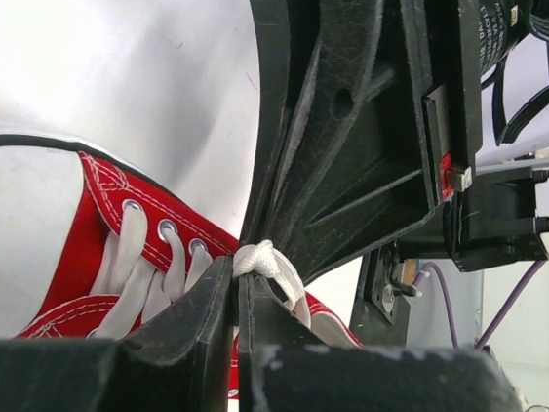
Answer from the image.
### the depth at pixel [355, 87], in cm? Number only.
13.4

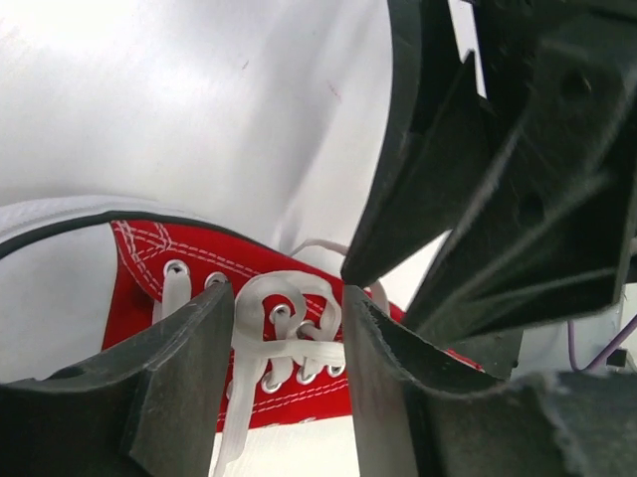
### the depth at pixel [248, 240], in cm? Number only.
18.8

